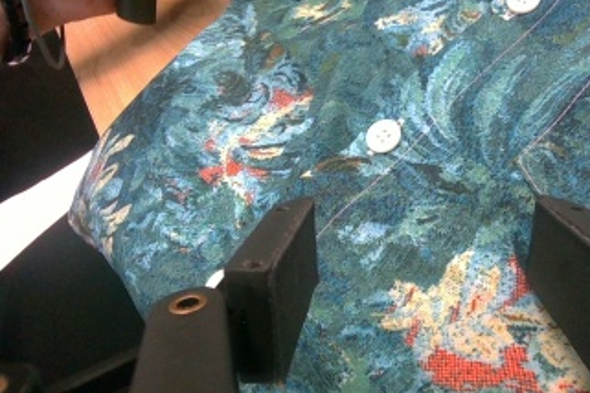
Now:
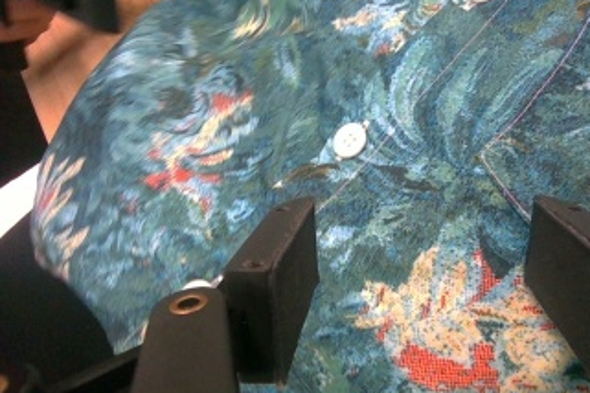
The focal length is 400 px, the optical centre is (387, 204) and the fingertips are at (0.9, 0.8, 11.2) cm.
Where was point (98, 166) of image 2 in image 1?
[148, 145]
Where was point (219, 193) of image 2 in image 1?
[263, 189]
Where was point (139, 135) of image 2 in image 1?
[198, 124]
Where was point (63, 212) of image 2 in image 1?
[109, 185]
